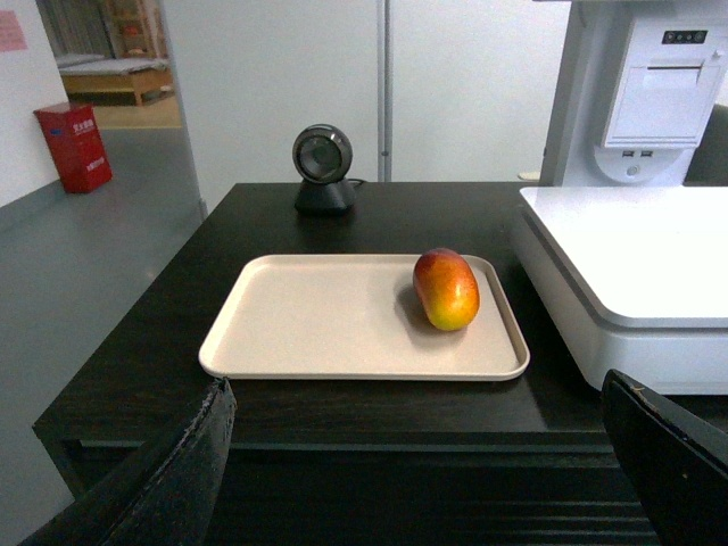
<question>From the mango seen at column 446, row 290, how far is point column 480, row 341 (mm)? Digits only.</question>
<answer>61</answer>
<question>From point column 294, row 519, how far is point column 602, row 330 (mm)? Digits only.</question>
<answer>302</answer>
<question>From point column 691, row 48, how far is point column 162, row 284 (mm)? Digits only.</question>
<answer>684</answer>
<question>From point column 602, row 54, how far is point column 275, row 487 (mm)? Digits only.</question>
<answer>609</answer>
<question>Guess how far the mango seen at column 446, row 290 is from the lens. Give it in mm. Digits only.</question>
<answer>441</answer>
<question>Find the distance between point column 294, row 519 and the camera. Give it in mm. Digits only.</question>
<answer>396</answer>
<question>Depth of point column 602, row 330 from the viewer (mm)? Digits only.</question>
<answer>352</answer>
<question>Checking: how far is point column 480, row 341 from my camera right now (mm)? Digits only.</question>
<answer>448</answer>
